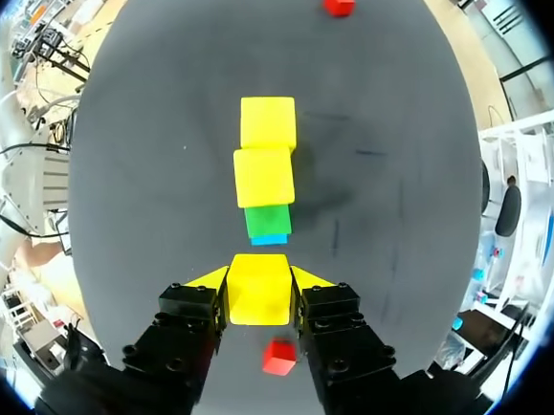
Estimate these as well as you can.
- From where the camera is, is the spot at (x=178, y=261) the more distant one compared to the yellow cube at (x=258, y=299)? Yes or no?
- Yes.
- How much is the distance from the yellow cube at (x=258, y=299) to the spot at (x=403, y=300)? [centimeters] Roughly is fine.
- 24 centimeters.
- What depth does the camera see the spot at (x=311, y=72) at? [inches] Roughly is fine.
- 7 inches.
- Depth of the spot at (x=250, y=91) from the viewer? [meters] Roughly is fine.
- 0.19 meters.
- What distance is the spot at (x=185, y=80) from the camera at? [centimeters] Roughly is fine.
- 18 centimeters.
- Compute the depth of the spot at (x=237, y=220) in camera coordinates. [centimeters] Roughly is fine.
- 20 centimeters.
